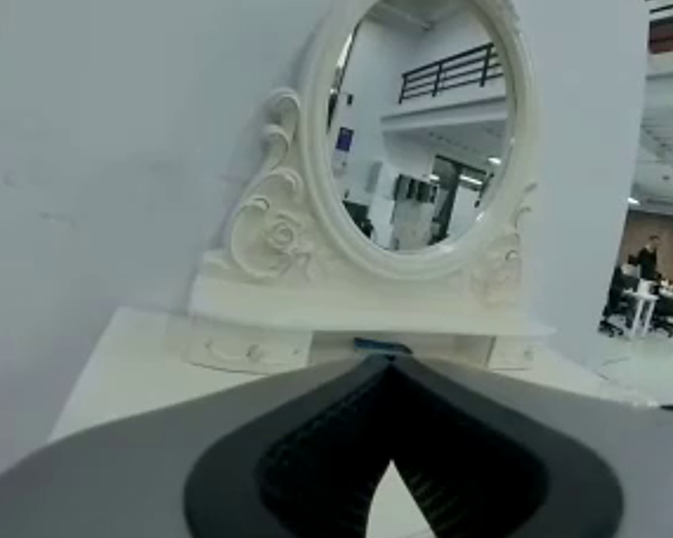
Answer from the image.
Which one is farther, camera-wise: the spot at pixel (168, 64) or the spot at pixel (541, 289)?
the spot at pixel (541, 289)
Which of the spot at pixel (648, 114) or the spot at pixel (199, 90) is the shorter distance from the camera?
the spot at pixel (199, 90)
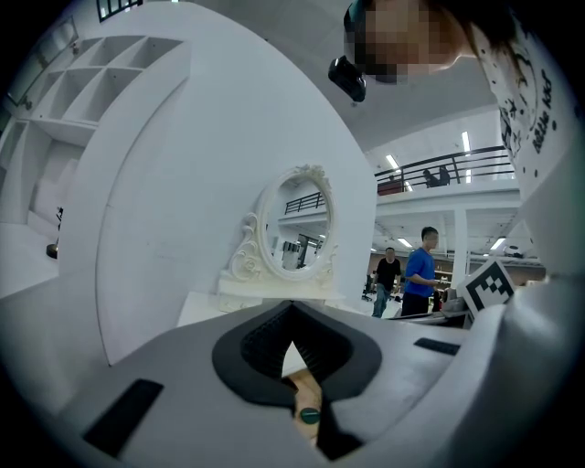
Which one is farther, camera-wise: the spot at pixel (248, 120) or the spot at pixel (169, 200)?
the spot at pixel (248, 120)
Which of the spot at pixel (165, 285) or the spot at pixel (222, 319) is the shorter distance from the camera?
the spot at pixel (222, 319)
